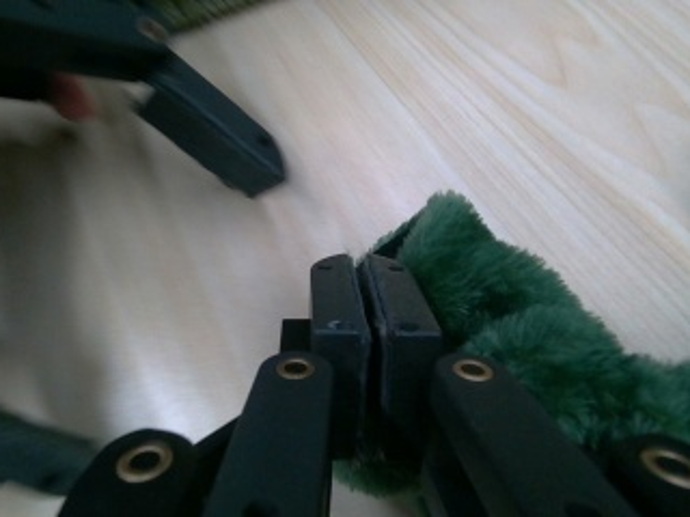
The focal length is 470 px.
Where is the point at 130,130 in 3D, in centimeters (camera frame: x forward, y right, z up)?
(15.7, -7.4, 4.4)

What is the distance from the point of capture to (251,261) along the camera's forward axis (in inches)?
5.20

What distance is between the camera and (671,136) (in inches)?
5.70

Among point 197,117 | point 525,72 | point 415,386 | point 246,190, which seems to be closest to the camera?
point 415,386

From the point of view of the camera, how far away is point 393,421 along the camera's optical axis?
0.07 meters

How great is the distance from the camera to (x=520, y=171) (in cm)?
14.2

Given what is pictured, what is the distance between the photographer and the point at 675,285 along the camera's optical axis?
0.408 ft

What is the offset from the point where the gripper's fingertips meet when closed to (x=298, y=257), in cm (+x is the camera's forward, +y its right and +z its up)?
(1.9, -1.3, 0.7)

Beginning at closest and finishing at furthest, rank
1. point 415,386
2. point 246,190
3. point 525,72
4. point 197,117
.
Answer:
1. point 415,386
2. point 197,117
3. point 246,190
4. point 525,72

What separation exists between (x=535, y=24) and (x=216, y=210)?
0.13m

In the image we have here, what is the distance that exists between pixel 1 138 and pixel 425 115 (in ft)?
0.49

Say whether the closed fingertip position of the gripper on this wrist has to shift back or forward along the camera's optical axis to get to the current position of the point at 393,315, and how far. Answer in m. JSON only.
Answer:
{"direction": "back", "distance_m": 0.037}

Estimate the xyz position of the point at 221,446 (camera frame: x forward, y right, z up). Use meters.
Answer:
(0.059, -0.016, -0.024)

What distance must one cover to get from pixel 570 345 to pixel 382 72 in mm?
116

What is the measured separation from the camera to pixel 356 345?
0.07 m

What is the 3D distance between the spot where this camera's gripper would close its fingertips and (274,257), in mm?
29

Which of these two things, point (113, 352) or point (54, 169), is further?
point (54, 169)

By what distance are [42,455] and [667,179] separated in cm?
16.9

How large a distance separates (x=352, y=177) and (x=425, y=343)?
0.08 m

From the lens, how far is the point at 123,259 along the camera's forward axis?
13.4cm

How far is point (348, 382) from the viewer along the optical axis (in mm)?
73

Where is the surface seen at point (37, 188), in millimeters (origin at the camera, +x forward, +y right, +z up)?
(147, -102, 23)

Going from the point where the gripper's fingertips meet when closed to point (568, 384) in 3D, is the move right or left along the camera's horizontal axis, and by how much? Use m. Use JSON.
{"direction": "right", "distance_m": 0.036}

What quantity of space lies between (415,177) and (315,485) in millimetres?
108

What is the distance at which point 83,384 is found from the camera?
0.12 meters

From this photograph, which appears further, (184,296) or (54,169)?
(54,169)
